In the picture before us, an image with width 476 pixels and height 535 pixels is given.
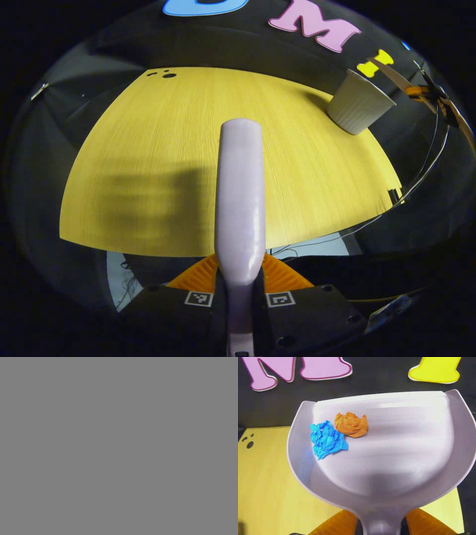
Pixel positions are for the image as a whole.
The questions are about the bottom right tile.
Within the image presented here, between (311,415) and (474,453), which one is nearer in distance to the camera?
(474,453)

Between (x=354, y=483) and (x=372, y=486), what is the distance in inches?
0.79

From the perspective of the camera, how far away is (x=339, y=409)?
0.614 ft

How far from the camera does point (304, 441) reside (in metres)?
0.18

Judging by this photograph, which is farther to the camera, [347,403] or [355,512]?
[347,403]

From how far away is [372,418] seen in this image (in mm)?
173

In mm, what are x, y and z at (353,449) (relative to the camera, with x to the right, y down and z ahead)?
(-4, 4, 171)

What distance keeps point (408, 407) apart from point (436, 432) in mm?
47

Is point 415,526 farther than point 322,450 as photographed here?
No

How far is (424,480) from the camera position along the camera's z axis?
5.30 inches

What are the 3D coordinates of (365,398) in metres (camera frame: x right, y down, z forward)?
(0.009, -0.068, 0.179)

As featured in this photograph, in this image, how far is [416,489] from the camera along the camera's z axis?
0.438 ft

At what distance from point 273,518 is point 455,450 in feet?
1.58

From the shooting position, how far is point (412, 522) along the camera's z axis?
92 millimetres

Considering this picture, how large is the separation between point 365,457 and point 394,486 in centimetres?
4.8

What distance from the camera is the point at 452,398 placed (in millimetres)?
143

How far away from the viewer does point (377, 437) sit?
167mm
